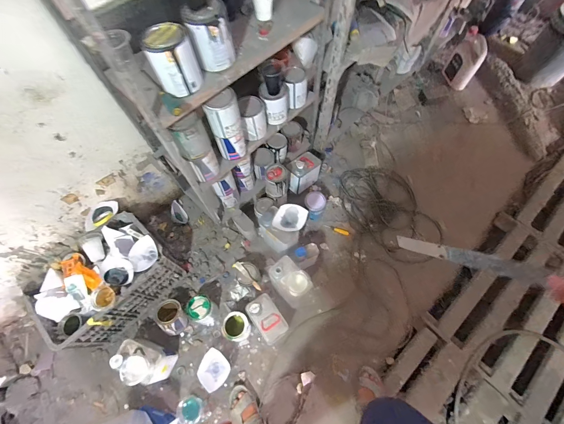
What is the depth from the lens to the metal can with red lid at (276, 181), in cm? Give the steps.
Edge pixels: (276, 163), (276, 199)
Real size across the view ~ 17.2 cm
Size in the image = 199 - 163 = 36 px
Focal length ~ 260 px
Distance from the camera = focal length * real size / size in the image = 260 * 17.2 / 36 = 124.2 cm
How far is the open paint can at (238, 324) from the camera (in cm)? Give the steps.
Edge pixels: (236, 311), (236, 342)
Real size across the view ~ 13.2 cm
Size in the image = 342 - 311 = 31 px
Distance from the camera = focal length * real size / size in the image = 260 * 13.2 / 31 = 110.7 cm
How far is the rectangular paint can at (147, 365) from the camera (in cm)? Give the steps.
Edge pixels: (108, 361), (176, 361)
Real size across the view ~ 26.3 cm
Size in the image = 176 - 108 = 68 px
Distance from the camera = focal length * real size / size in the image = 260 * 26.3 / 68 = 100.6 cm
